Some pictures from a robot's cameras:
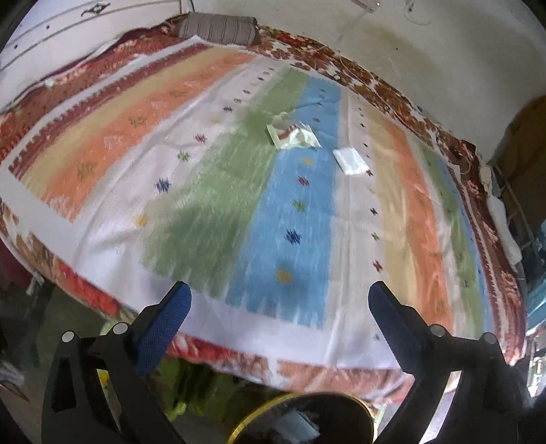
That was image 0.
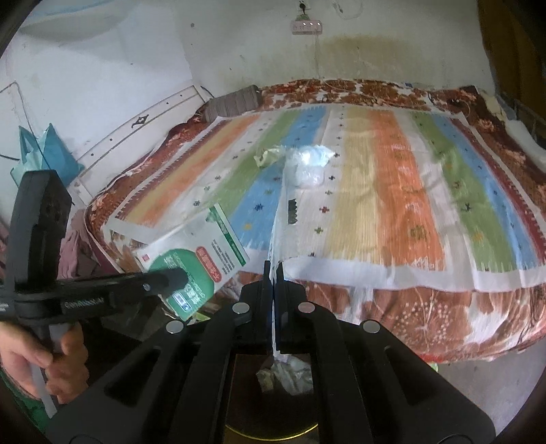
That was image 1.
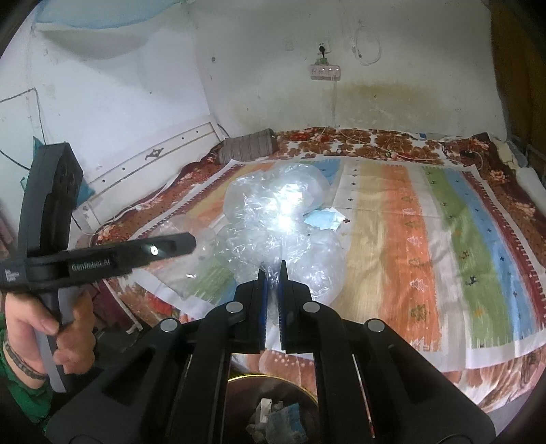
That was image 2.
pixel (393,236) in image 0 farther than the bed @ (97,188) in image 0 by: 136mm.
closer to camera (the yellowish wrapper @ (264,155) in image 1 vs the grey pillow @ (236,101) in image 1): The yellowish wrapper.
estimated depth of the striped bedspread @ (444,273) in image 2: 323mm.
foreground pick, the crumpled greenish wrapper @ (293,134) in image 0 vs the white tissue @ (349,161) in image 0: The crumpled greenish wrapper.
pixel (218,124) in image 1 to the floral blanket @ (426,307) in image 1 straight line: 1200mm.
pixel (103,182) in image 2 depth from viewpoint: 872mm.
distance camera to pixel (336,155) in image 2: 980mm.
